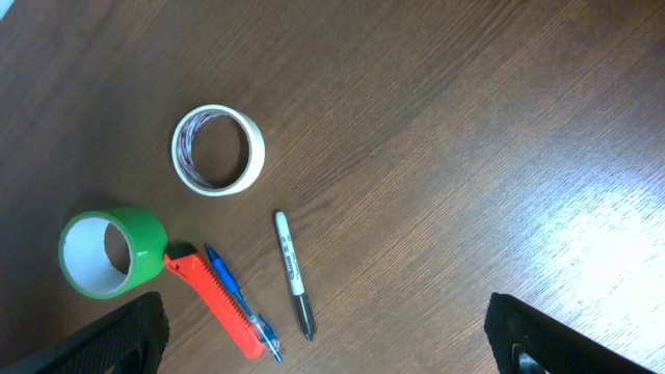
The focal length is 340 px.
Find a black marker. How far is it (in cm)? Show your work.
Location: (303, 308)
Opposite edges: (279, 211), (311, 339)
Apparent span = sqrt((311 - 279)^2 + (339 - 211)^2) = 132 px
Real span ≈ 13.7 cm
Depth = focal length * real span / apparent span = 340 * 13.7 / 132 = 35.3 cm
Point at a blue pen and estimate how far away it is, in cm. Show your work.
Location: (268, 337)
Opposite edges: (204, 243), (280, 353)
Apparent span = sqrt((280 - 204)^2 + (353 - 243)^2) = 134 px
Real span ≈ 14.3 cm
Depth = focal length * real span / apparent span = 340 * 14.3 / 134 = 36.3 cm
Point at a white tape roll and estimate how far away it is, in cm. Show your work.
Location: (206, 112)
Opposite edges: (171, 150), (264, 150)
Apparent span = 264 - 171 = 93 px
Real span ≈ 9.4 cm
Depth = focal length * real span / apparent span = 340 * 9.4 / 93 = 34.4 cm
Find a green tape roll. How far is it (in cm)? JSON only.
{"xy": [96, 278], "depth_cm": 35.8}
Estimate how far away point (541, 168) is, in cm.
31.1
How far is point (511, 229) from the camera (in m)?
0.318
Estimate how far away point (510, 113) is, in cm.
31.3
